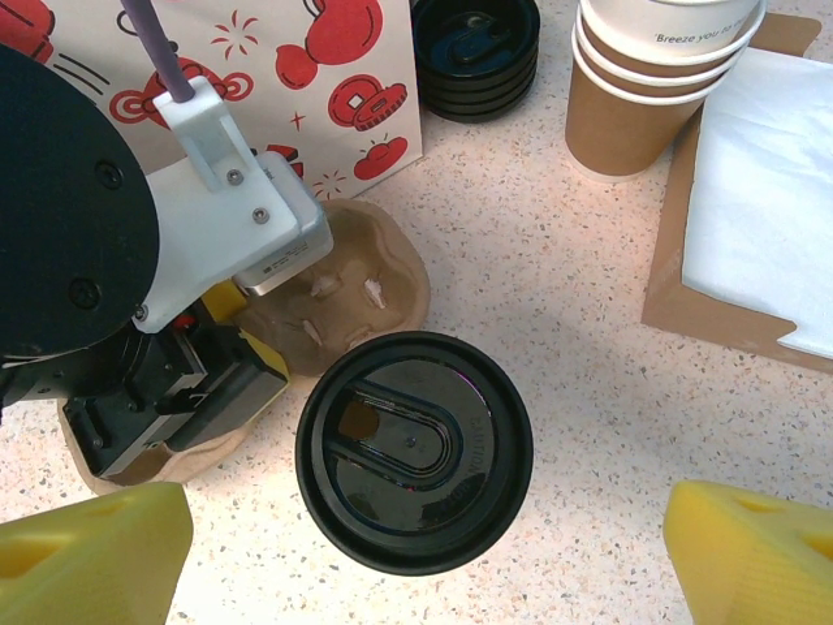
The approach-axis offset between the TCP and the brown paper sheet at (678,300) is 181 mm.
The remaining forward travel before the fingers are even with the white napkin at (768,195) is 239 mm.
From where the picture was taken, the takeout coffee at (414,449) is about 180 mm away.
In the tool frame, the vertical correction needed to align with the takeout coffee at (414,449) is 49 mm down.
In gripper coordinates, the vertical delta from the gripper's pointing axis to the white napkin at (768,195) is 3 mm up.
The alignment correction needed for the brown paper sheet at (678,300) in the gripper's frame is 137 mm right and 40 mm down.
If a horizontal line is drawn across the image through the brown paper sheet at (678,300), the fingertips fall below it.
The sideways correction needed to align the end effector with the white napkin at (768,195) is 209 mm right.
